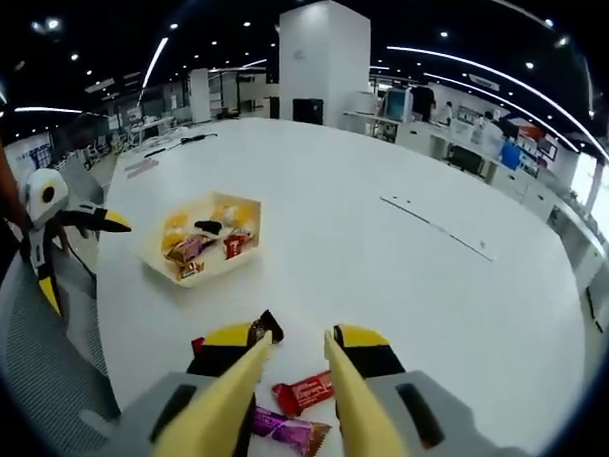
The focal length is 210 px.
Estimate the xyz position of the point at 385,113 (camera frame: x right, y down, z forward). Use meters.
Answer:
(0.987, -1.395, 2.147)

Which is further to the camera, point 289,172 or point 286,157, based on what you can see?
point 286,157

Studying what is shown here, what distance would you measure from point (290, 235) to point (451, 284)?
0.884ft

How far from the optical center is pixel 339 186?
0.49 meters

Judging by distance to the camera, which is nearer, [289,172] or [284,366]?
[284,366]

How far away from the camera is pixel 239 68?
502.9cm

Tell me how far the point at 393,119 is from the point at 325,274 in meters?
2.45

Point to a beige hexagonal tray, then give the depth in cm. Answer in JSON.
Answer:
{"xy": [239, 207], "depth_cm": 35.5}

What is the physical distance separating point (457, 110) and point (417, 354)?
7303 mm

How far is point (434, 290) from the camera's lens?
0.25m

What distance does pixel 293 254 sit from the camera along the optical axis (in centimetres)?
30.3

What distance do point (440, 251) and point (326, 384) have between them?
0.29m

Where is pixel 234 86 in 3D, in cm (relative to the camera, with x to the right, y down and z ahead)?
(-215.1, -450.1, 527.8)

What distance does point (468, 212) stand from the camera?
0.43 m

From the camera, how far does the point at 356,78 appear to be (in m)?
2.57

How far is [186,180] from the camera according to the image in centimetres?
52.5

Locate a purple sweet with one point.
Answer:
[287, 428]

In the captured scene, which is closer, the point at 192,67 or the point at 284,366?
the point at 284,366

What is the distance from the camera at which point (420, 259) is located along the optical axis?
29.9 centimetres

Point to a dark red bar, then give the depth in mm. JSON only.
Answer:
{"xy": [306, 393], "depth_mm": 142}

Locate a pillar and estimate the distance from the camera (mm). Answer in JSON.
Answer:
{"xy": [316, 62], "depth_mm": 2251}

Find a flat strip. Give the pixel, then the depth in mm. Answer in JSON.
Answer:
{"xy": [436, 229], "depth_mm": 366}
